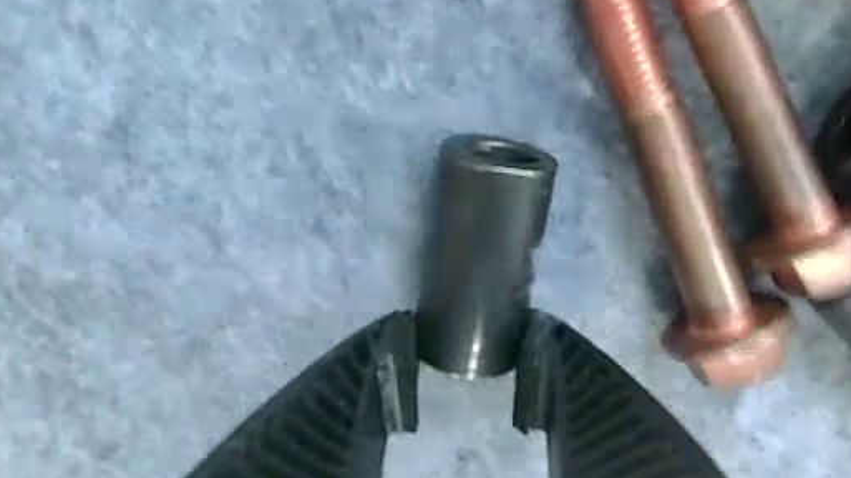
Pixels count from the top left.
Could you tell me how long the dark sleeve at <485, 231> is in the real world? Report lengths in cm. It's 3.7 cm long.
Any idea how wide the dark sleeve at <485, 231> is? Report lengths in cm. About 1.6 cm.
What depth does the camera see the dark sleeve at <485, 231> at? Report lengths in cm. The depth is 10.8 cm.
